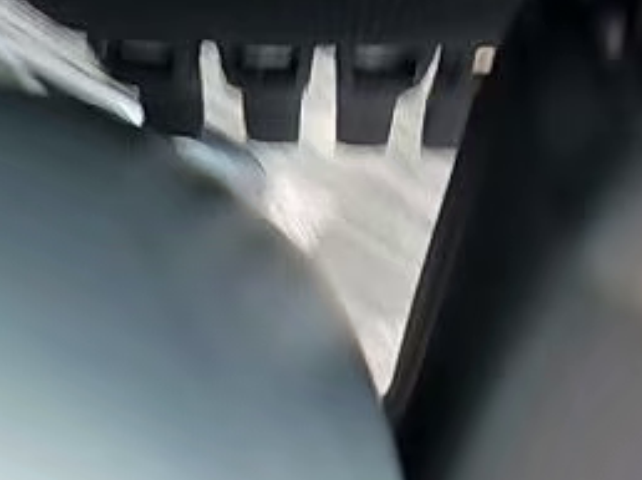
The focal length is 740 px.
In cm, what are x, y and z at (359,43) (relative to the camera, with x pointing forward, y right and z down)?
(7.1, 0.3, -1.7)

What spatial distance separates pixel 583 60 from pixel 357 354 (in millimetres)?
37

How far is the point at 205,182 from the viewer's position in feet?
0.253

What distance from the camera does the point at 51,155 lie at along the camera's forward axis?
67 mm

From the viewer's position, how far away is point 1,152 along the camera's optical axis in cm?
6.5

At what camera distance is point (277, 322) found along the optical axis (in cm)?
6.9

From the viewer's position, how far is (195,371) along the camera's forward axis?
0.197 feet

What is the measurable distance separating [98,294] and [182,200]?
15mm

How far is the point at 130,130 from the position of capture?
76mm

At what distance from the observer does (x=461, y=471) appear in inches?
2.33

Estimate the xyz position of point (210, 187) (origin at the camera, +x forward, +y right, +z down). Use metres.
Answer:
(0.077, -0.011, -0.005)

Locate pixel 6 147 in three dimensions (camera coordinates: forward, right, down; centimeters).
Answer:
(6.5, -2.7, -0.8)

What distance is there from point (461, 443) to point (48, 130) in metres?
0.046

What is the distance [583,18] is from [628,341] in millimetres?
21

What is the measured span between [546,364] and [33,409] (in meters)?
0.038

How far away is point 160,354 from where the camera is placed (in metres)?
0.060

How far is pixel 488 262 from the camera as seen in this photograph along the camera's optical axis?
0.184 ft
